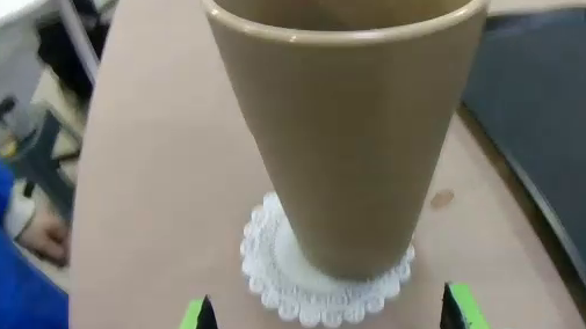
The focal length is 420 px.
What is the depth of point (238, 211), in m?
0.249
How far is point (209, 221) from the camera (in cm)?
24.4
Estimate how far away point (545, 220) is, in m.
0.221
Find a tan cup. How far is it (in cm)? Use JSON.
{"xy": [345, 87], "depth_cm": 9.6}
